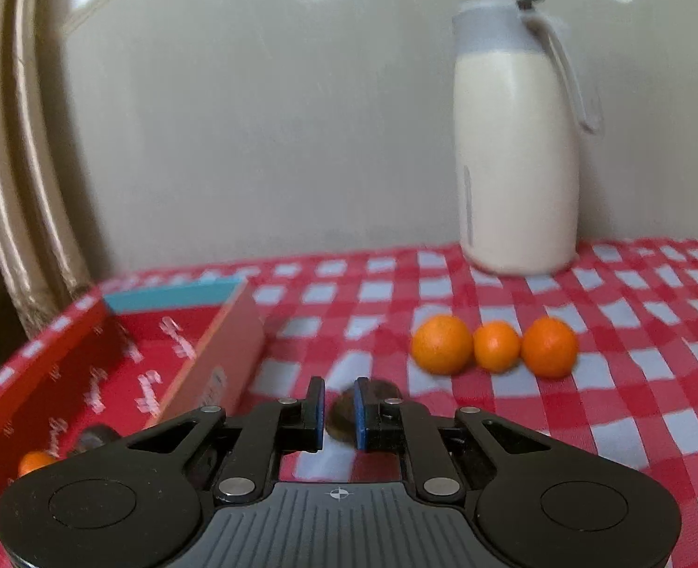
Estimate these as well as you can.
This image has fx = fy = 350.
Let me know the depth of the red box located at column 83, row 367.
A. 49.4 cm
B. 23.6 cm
B
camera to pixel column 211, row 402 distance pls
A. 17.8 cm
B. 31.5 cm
A
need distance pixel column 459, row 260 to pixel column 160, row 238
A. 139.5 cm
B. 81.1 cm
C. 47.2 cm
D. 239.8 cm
C
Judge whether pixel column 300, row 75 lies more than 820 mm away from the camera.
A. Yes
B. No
B
